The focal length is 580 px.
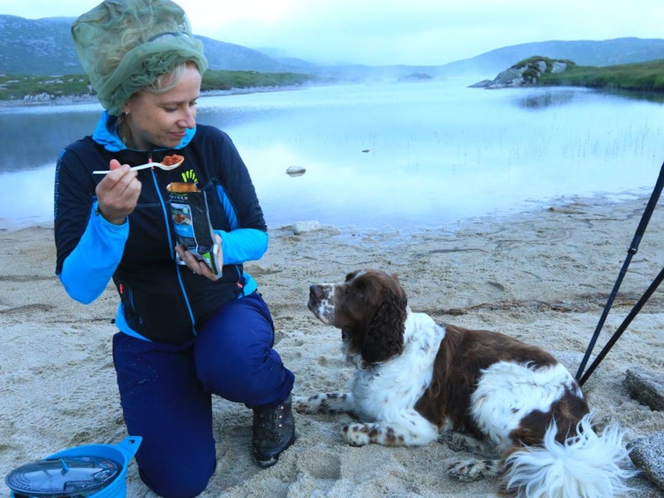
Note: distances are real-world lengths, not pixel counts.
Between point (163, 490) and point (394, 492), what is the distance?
112 centimetres

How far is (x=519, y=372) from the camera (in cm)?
325

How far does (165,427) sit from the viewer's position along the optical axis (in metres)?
3.00

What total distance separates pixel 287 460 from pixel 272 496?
1.04 feet

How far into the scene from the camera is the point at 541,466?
275 centimetres

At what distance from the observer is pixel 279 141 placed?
18.0 meters

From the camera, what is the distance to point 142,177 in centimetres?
303

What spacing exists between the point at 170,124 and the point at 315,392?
6.81 feet

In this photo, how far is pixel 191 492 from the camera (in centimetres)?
285

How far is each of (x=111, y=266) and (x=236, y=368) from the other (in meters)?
0.80

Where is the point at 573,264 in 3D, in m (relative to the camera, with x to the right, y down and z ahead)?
(2.71, 0.17, 6.37)

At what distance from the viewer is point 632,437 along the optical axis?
3212 millimetres

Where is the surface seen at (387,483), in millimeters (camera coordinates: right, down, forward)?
(278, 1169, 2865)

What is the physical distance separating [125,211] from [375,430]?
1.84m

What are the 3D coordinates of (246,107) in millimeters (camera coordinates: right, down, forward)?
(-4977, -8207, 34019)

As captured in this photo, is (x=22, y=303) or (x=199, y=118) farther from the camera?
(x=199, y=118)

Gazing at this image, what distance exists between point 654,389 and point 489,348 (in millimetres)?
1104

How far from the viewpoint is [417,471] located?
305 centimetres

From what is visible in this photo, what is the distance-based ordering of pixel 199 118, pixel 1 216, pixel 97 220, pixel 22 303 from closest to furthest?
pixel 97 220
pixel 22 303
pixel 1 216
pixel 199 118

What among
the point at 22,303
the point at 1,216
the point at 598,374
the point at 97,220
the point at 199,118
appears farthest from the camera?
the point at 199,118

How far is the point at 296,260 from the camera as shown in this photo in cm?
700

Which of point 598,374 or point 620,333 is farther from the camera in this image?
point 598,374

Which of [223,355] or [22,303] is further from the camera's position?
[22,303]
